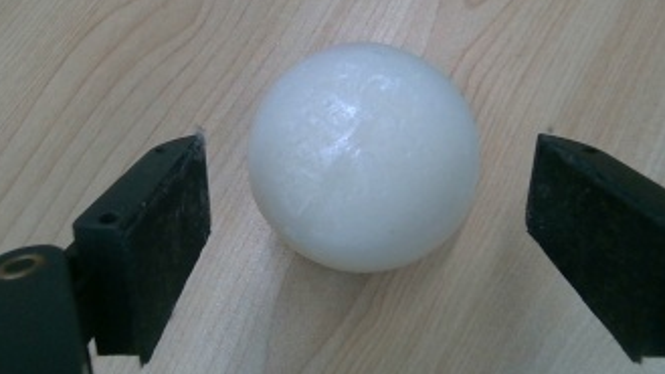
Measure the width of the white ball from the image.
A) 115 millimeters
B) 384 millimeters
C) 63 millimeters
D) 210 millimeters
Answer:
C)
